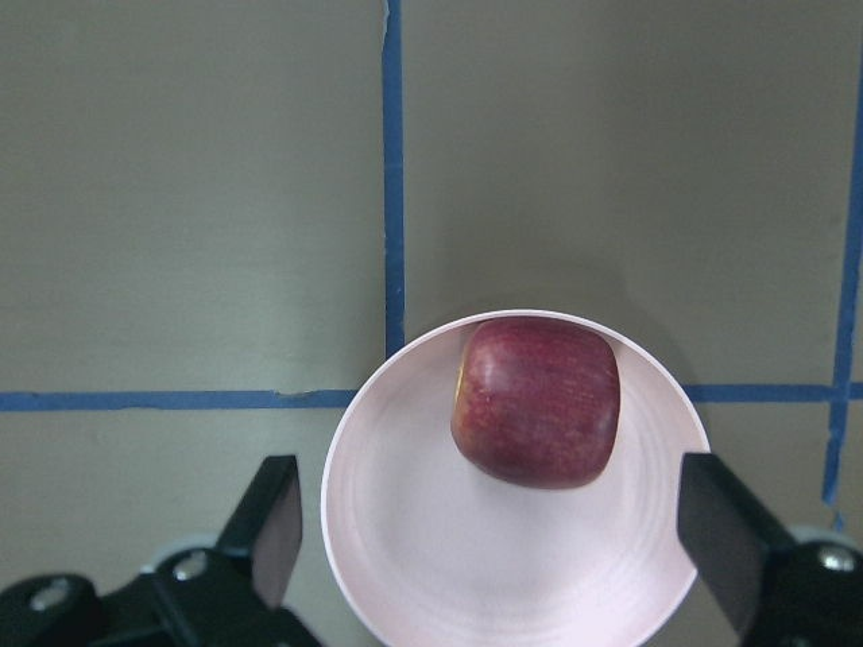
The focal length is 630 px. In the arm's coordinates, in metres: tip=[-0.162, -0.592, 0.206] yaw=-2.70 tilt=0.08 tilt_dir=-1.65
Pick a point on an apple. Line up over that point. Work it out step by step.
Apple: pixel (537, 391)
Where the gripper would land: (464, 377)
Offset right in the image ≈ 0.029 m
Offset up in the image ≈ -0.004 m
Image right, in the arm's axes = (cos(yaw), sin(yaw)) = (cos(-2.70), sin(-2.70)) = (-0.904, -0.427)
Image up, in the arm's axes = (-sin(yaw), cos(yaw)) = (0.427, -0.904)
Move = offset right · image right + offset up · image up = 0.029 · (-0.904, -0.427) + (-0.004) · (0.427, -0.904) = (-0.028, -0.009) m
New position = tip + move = (-0.162, -0.592) + (-0.028, -0.009) = (-0.190, -0.601) m
Length of the move = √((-0.028)² + (-0.009)²) = 0.029 m
Lined up already (within 0.02 m)? 0.029 ≥ 0.02, so no
